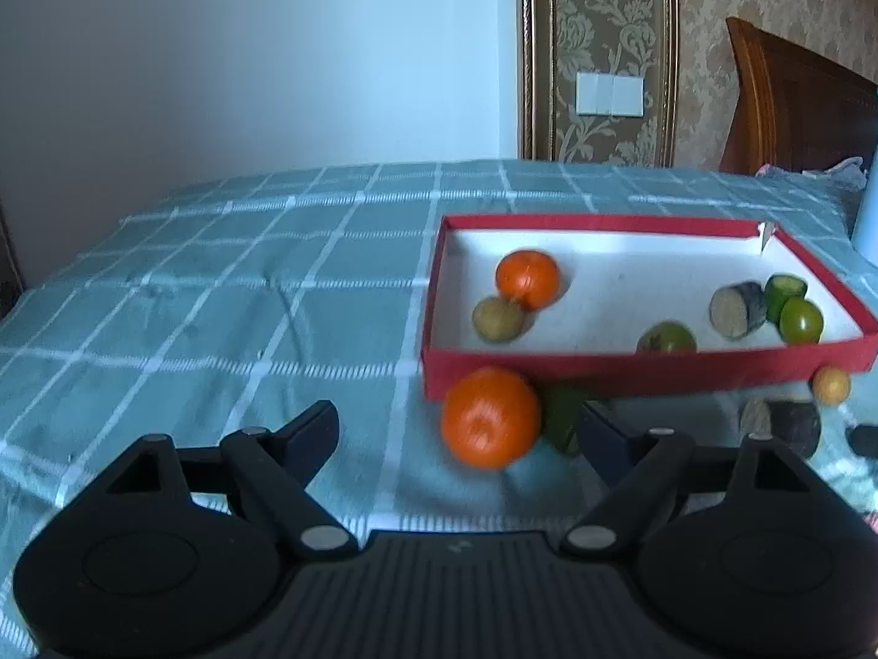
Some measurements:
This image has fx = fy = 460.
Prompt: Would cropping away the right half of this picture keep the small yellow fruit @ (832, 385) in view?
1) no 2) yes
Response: 1) no

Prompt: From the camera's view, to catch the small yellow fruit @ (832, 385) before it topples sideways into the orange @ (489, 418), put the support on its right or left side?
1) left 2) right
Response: 1) left

